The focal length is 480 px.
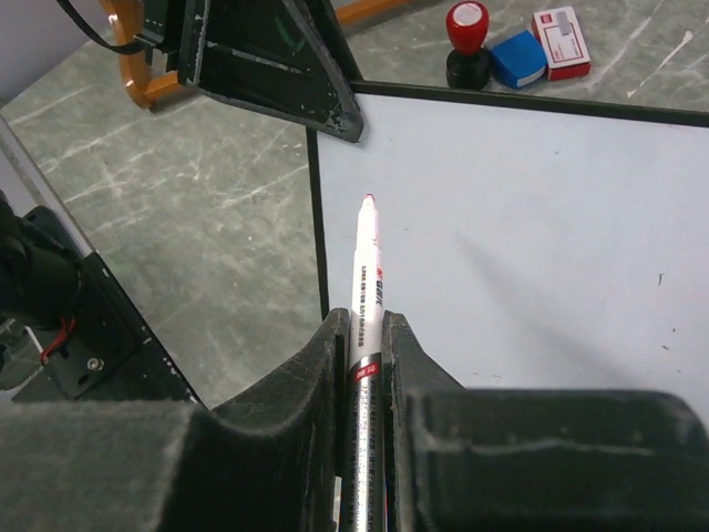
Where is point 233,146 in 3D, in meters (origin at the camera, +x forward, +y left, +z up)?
(0.486, 0.120, 0.118)

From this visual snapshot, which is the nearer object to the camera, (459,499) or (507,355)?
(459,499)

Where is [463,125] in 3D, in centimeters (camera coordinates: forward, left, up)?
(22.8, -5.3, 6.8)

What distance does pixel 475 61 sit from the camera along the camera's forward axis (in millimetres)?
424

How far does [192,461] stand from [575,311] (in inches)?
10.18

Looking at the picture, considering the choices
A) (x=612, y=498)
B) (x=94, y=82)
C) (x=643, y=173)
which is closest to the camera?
(x=612, y=498)

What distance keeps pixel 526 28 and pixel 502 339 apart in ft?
1.102

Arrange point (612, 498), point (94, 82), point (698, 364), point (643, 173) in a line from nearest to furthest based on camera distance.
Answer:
point (612, 498)
point (643, 173)
point (698, 364)
point (94, 82)

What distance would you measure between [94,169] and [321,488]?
520mm

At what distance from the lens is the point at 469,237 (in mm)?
253

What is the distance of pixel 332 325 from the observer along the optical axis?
0.136 m

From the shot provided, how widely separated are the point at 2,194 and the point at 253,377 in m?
0.236

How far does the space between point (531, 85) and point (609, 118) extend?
0.839 feet

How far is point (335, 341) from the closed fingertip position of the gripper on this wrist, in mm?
30

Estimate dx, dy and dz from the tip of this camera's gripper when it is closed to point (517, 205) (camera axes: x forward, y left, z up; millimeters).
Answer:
(88, -77, 48)

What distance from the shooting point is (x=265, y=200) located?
0.456 meters

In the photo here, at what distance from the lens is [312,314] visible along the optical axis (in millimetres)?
408

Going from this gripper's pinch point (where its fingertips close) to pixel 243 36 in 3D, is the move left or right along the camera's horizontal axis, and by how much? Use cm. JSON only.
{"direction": "left", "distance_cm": 5.7}

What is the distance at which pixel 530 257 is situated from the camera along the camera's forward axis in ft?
0.812

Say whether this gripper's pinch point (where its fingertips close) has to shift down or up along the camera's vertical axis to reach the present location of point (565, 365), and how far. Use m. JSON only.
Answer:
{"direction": "down", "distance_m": 0.043}

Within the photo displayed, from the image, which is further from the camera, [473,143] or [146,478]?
[473,143]

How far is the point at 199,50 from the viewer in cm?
22.5

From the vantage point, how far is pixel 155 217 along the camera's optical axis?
1.566 ft

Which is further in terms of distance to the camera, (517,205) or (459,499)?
(517,205)

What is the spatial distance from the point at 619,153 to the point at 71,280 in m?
0.435

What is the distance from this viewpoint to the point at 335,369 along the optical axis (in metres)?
0.111

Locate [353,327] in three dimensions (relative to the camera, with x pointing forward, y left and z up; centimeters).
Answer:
(14.2, 0.0, -1.8)
